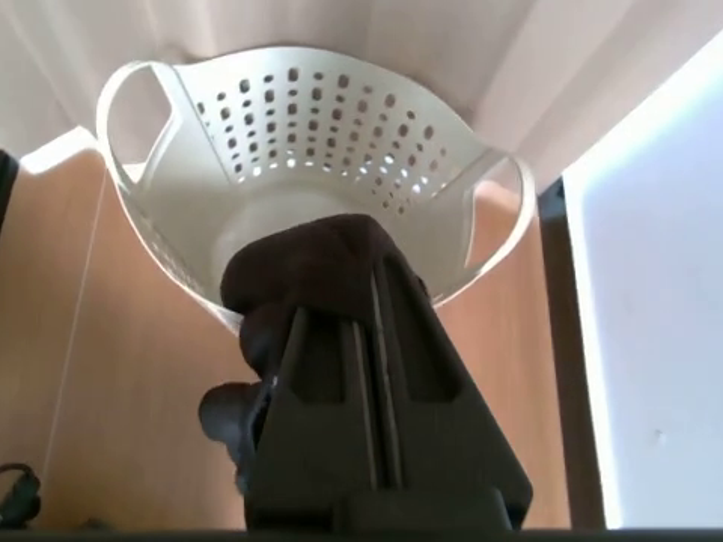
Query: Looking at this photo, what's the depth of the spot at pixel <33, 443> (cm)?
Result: 70.4 cm
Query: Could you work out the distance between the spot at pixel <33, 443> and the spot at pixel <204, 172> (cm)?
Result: 48.9 cm
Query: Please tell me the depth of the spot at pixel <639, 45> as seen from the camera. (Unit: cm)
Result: 60.5 cm
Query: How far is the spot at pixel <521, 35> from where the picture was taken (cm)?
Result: 59.0 cm
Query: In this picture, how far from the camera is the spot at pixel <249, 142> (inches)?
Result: 29.0 in
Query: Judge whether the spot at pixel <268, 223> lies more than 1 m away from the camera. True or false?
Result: false
